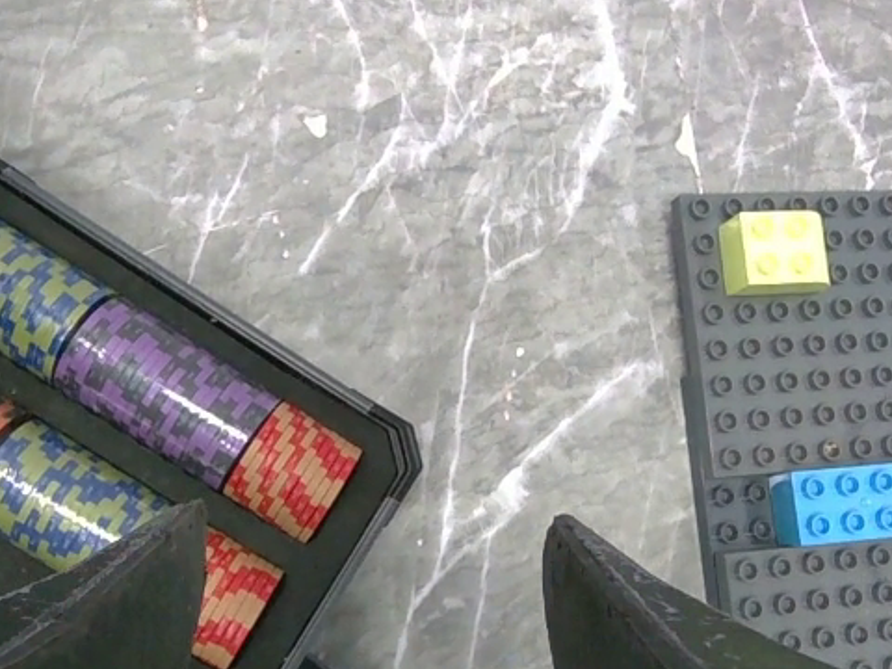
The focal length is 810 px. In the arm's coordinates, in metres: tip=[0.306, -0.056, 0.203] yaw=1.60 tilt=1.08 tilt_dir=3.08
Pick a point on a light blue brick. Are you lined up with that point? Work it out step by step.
Light blue brick: at (865, 502)
Spot straight below the gripper: (327, 550)
Gap right in the image ≈ 0.230 m
Gap up in the image ≈ 0.024 m
Image right, in the arm's axes = (cos(yaw), sin(yaw)) = (cos(1.60), sin(1.60)) = (-0.029, 1.000)
Image up, in the arm's axes = (-sin(yaw), cos(yaw)) = (-1.000, -0.029)
Move = gap right × image right + gap up × image up = 0.230 × (-0.029, 1.000) + 0.024 × (-1.000, -0.029) = (-0.031, 0.229) m
New position = tip + move = (0.306, -0.056) + (-0.031, 0.229) = (0.275, 0.173) m
Distance to move = √((-0.031)² + 0.229²) = 0.231 m
Lined up (within 0.02 m)? 0.231 ≥ 0.02, so no
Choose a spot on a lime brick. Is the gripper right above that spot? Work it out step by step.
Lime brick: at (772, 240)
Spot straight below the gripper: (327, 550)
Gap right in the image ≈ 0.184 m
Gap up in the image ≈ 0.134 m
Image right, in the arm's axes = (cos(yaw), sin(yaw)) = (cos(1.60), sin(1.60)) = (-0.029, 1.000)
Image up, in the arm's axes = (-sin(yaw), cos(yaw)) = (-1.000, -0.029)
Move = gap right × image right + gap up × image up = 0.184 × (-0.029, 1.000) + 0.134 × (-1.000, -0.029) = (-0.139, 0.180) m
New position = tip + move = (0.306, -0.056) + (-0.139, 0.180) = (0.167, 0.124) m
Distance to move = √((-0.139)² + 0.180²) = 0.227 m
Lined up (within 0.02 m)? 0.227 ≥ 0.02, so no
